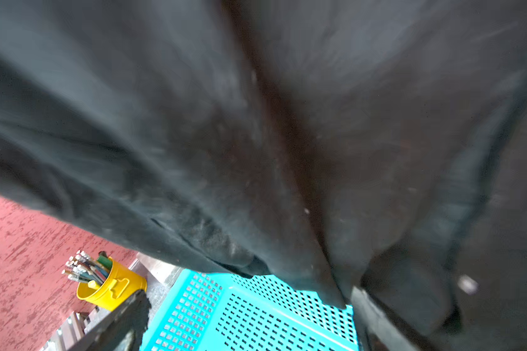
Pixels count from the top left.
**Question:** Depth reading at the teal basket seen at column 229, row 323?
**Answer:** About 0.404 m

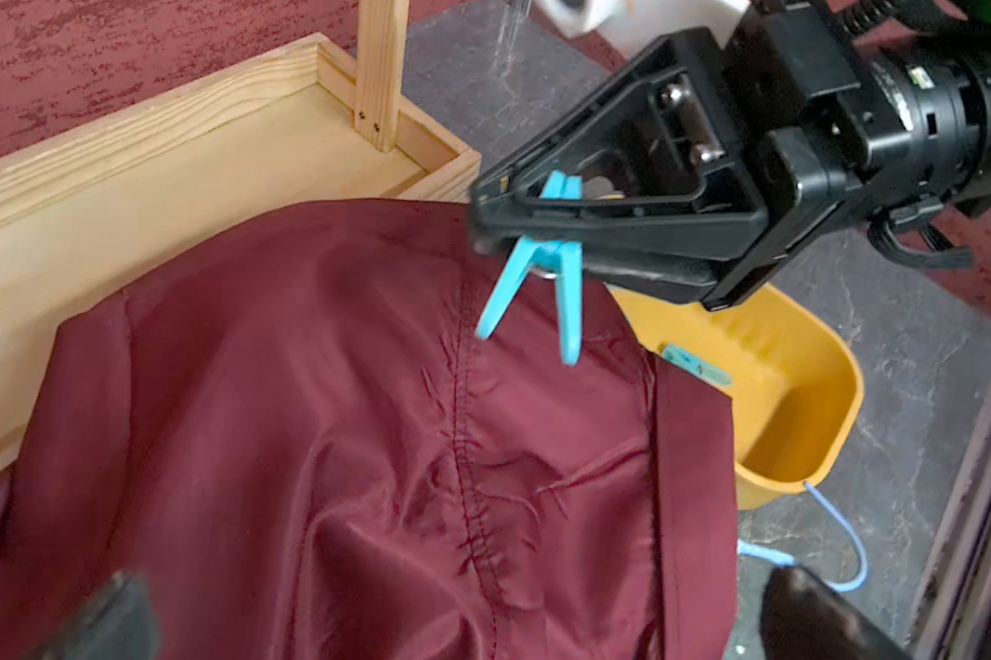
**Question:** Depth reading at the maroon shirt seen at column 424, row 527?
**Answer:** About 0.273 m

